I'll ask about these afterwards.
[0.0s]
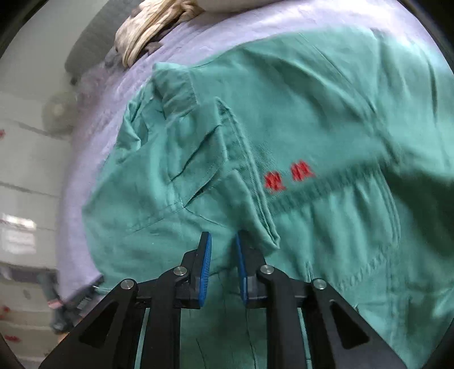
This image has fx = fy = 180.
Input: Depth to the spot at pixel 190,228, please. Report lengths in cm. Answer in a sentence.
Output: The depth is 12.2 cm.
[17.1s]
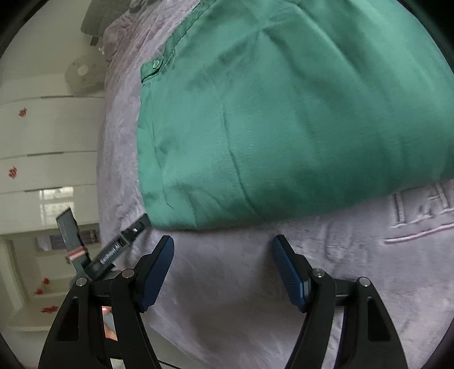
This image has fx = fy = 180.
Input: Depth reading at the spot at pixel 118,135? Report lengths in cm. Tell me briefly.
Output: Approximately 37.6 cm.
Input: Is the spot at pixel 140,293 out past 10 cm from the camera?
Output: No
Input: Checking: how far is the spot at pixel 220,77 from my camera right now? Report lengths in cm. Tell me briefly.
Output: Around 12.2 cm.
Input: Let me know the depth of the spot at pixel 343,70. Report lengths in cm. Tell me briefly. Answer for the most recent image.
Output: Roughly 4.8 cm from the viewpoint.
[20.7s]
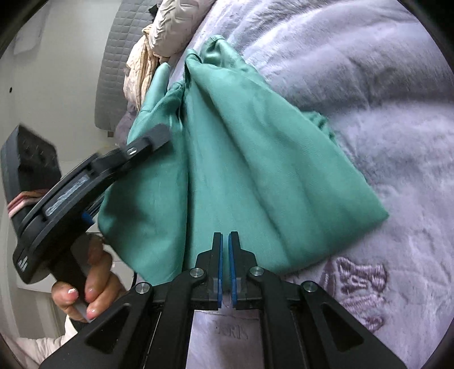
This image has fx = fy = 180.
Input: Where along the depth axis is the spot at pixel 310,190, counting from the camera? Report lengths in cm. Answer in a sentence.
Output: That's 8.4 cm.
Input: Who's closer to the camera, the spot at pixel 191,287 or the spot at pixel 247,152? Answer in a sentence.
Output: The spot at pixel 191,287 is closest.
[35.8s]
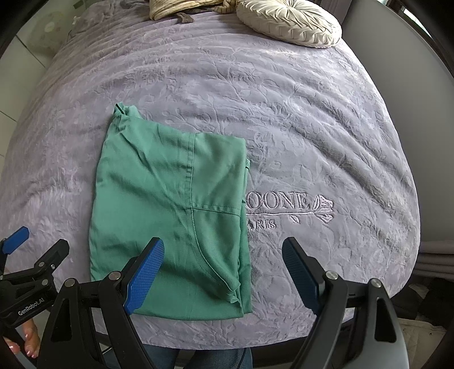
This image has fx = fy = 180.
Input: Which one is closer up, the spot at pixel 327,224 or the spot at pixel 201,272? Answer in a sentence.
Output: The spot at pixel 201,272 is closest.
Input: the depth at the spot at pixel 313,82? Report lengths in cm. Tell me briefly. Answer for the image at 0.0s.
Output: 9.0 cm from the camera.
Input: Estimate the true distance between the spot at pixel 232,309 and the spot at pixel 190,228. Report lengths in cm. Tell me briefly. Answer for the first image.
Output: Roughly 6.5 cm.
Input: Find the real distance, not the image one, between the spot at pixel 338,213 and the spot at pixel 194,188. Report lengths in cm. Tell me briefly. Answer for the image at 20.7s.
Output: Looks like 12.0 cm.
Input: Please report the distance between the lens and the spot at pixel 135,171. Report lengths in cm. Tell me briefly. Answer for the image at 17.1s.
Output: Approximately 30.0 cm.
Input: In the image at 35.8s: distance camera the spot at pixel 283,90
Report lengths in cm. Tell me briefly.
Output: 28.1 cm.
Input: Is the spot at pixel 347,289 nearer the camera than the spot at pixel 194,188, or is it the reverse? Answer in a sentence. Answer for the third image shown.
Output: The spot at pixel 347,289 is in front.
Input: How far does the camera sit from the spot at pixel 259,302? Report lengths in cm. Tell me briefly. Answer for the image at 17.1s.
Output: Somewhere near 12.9 cm.
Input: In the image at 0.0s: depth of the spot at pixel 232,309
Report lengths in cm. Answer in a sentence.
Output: The depth is 9.7 cm.
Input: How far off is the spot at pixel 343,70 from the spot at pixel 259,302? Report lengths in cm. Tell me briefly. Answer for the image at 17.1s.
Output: ~17.1 cm
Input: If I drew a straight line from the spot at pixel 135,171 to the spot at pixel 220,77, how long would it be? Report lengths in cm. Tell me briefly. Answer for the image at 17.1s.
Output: Somewhere around 24.7 cm.
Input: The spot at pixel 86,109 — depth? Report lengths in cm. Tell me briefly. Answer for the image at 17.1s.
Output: Looks like 126.8 cm.
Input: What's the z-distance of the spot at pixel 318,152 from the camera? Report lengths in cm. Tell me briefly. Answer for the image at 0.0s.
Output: Maybe 8.8 cm.
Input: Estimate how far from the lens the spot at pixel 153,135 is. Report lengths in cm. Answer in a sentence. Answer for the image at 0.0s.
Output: Its depth is about 17.7 cm.
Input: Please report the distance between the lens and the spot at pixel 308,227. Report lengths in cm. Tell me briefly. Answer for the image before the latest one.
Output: 8.5 cm.
